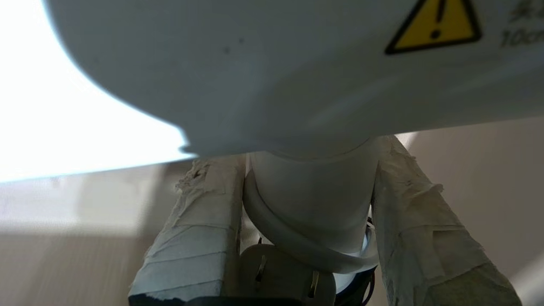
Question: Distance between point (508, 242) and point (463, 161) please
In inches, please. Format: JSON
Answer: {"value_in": 3.4}

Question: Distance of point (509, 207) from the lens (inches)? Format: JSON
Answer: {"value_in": 11.8}

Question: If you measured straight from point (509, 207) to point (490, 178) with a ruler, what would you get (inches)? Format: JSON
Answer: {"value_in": 1.2}

